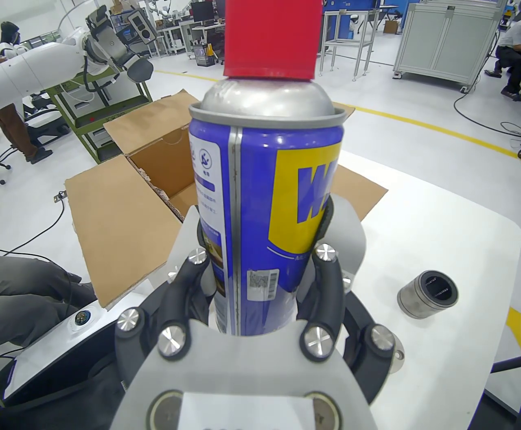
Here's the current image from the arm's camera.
<question>How much does the short grey cylinder at (x=431, y=291) measure along its longest side? Measure in inches.</question>
<answer>In real life, the short grey cylinder at (x=431, y=291) is about 3.2 in long.</answer>
